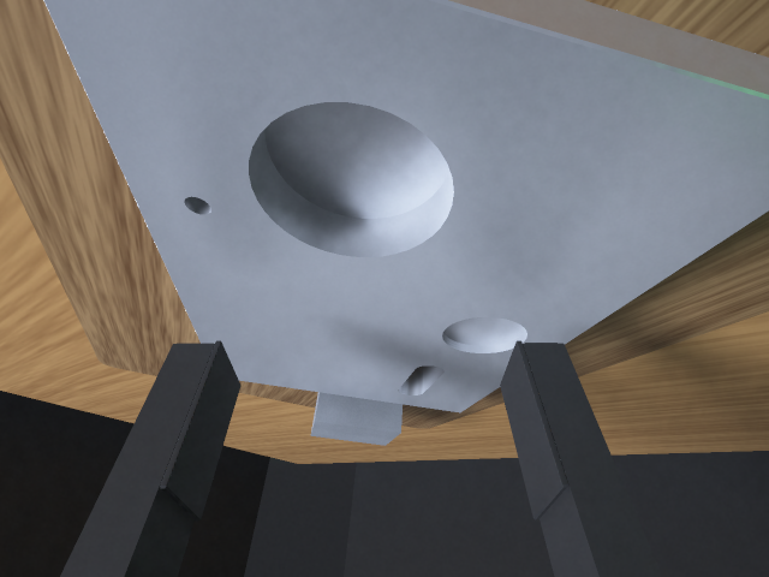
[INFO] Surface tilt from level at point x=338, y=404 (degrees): 90°
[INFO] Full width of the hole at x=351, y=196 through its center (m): 0.05 meters
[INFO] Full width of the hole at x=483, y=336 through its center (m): 0.03 meters
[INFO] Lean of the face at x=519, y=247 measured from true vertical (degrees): 90°
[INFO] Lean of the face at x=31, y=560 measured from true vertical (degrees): 0°
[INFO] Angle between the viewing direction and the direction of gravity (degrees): 58°
